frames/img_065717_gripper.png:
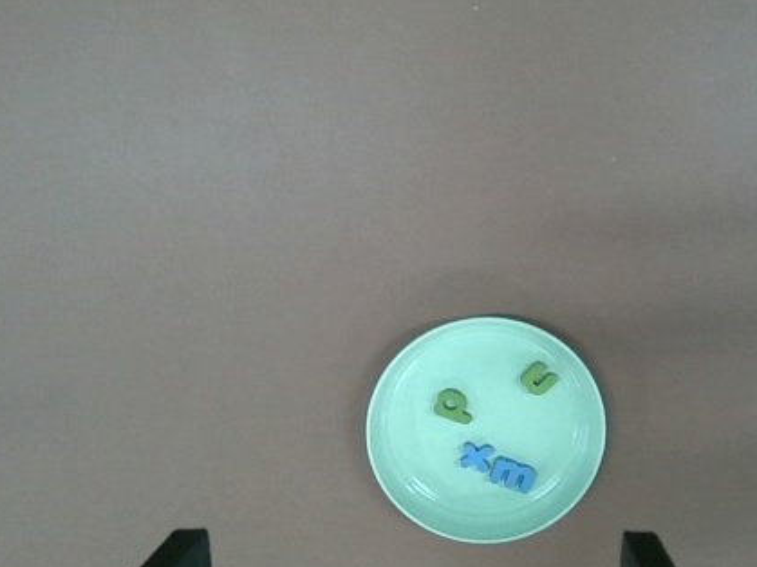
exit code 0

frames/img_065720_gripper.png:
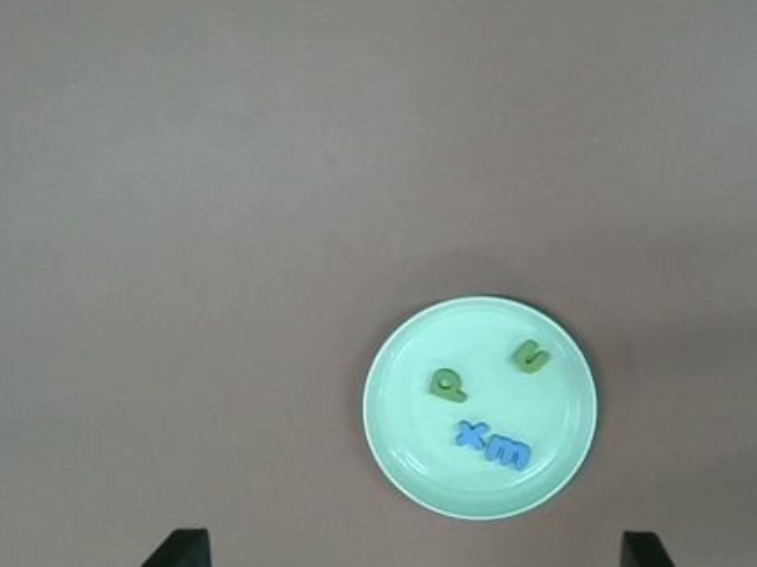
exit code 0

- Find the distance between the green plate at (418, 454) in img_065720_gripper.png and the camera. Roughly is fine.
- 628 millimetres.
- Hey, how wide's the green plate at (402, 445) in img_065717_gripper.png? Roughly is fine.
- 201 millimetres.
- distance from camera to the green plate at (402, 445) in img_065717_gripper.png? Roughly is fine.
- 606 millimetres.
